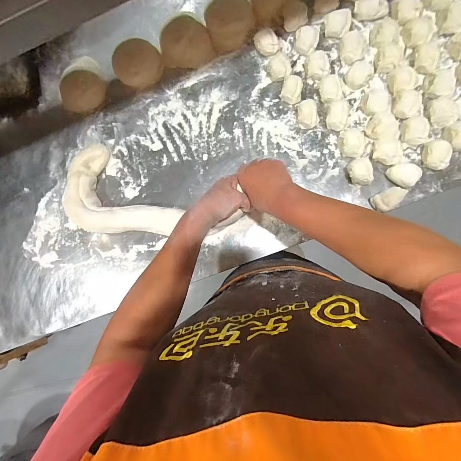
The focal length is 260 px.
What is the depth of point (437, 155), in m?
0.49
